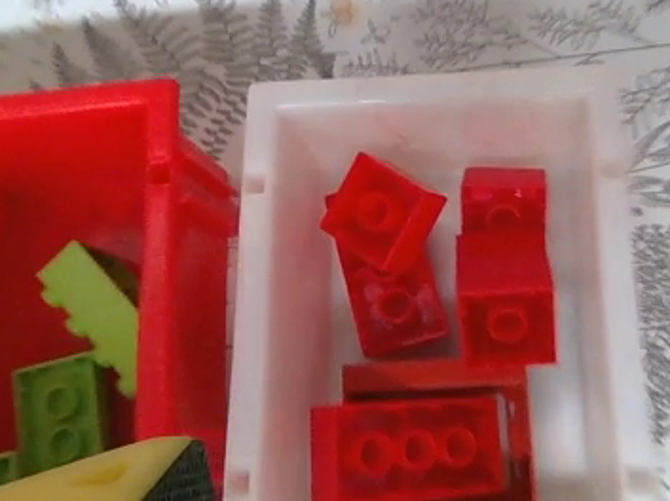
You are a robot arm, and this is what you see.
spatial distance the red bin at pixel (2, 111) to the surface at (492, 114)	165 mm
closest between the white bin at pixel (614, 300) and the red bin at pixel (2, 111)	the white bin
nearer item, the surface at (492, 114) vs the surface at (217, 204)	the surface at (492, 114)
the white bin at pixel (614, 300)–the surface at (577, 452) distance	90 mm
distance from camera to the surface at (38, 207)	339 mm
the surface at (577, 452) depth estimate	272 mm
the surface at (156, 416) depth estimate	230 mm
